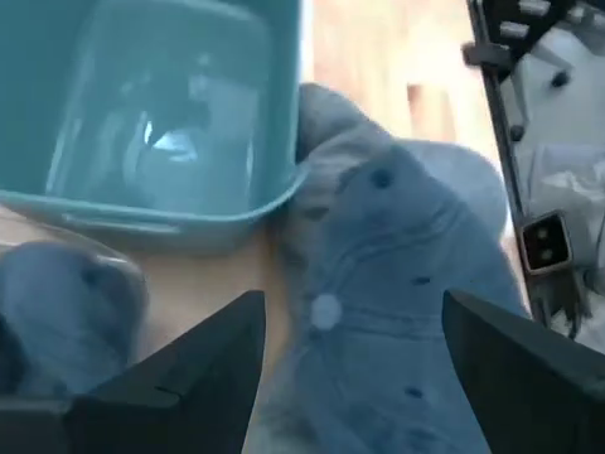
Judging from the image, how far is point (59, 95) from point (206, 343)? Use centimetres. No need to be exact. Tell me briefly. The distance of point (59, 95) from point (206, 343) is about 32 centimeters.
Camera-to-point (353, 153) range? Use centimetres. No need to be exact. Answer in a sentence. The estimated depth of point (353, 153) from the camera is 27 centimeters.
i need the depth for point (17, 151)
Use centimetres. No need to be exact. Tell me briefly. Along the camera's viewing axis, point (17, 151) is 27 centimeters out.
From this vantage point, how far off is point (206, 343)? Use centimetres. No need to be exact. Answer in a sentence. From where the picture was taken, point (206, 343) is about 7 centimeters away.
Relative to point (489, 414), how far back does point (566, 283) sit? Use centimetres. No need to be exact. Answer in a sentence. Along the viewing axis, point (566, 283) lies beyond point (489, 414) by 24 centimeters.
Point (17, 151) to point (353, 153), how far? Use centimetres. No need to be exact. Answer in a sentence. The direct distance between point (17, 151) and point (353, 153) works out to 22 centimeters.
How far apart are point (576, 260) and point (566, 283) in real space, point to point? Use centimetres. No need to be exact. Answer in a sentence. The actual distance between point (576, 260) and point (566, 283) is close to 2 centimeters.
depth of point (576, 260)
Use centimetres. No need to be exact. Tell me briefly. The camera is separated from point (576, 260) by 31 centimeters.
